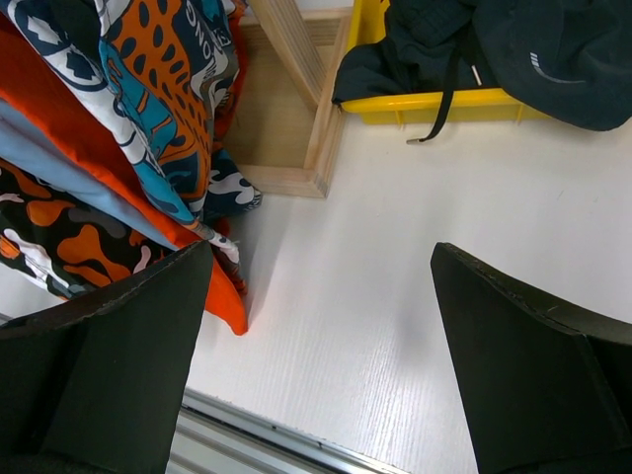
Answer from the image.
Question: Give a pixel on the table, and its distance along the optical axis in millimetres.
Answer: (320, 257), 447 millimetres

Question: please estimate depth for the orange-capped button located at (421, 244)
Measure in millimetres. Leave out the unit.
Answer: not found

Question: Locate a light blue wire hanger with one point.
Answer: no light blue wire hanger visible

